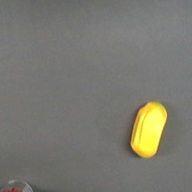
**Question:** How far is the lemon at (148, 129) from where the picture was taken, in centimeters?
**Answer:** approximately 53.6 cm

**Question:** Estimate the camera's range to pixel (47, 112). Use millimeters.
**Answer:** approximately 575 mm

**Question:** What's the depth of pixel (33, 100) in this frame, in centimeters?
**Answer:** approximately 57.3 cm

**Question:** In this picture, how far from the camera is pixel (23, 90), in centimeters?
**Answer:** approximately 57.1 cm

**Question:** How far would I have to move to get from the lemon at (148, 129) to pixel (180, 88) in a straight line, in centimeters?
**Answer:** approximately 8.8 cm

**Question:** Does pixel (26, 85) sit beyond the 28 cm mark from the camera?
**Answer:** yes

